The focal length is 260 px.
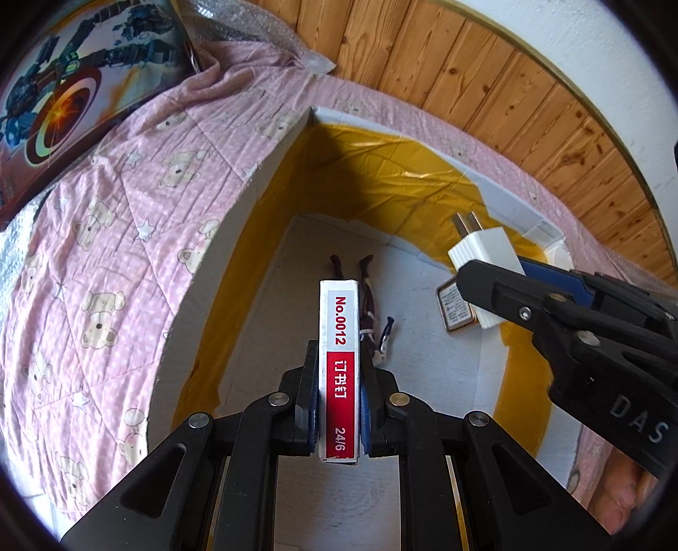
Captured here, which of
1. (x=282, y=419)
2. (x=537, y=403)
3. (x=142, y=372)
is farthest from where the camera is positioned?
(x=142, y=372)

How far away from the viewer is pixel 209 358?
4.88 inches

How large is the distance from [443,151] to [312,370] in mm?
388

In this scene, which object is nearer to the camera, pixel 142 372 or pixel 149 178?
pixel 142 372

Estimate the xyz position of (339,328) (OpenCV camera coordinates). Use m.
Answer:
(0.002, 0.017, 0.092)

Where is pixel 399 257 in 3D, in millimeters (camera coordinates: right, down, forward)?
(62, -22, 246)

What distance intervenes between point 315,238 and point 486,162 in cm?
35.3

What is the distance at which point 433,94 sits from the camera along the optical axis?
36.3cm

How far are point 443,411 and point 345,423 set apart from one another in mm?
167

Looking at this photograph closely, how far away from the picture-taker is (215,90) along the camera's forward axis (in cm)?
28.4

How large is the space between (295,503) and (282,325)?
5.88 inches

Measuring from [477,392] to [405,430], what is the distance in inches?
7.81

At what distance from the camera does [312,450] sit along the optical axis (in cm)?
6.6

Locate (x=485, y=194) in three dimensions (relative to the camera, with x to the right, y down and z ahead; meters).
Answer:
(0.108, -0.062, 0.158)

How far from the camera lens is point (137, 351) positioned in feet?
0.549

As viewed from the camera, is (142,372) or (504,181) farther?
(504,181)

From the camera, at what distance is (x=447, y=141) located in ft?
1.183

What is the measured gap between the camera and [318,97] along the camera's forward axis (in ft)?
1.084

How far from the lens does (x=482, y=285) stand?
3.71 inches

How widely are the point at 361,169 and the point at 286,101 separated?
24.5 centimetres

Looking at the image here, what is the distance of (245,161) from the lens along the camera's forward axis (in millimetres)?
259

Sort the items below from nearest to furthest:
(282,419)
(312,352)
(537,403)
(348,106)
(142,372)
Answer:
(282,419) < (312,352) < (537,403) < (142,372) < (348,106)

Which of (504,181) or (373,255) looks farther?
(504,181)
